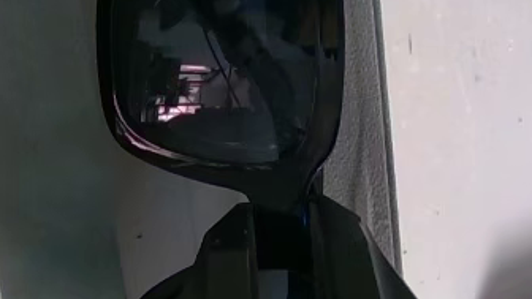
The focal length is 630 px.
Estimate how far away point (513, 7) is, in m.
0.262
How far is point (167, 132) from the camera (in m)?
0.124
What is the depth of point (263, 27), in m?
0.118
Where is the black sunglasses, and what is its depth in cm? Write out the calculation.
Location: (217, 48)
Opposite edges: (97, 34), (344, 34)
Span in pixels = 344 - 97 = 247 px
Physical span ≈ 4.8 cm
Distance from the camera = focal length · physical span / span in pixels = 630 · 4.8 / 247 = 12.2 cm
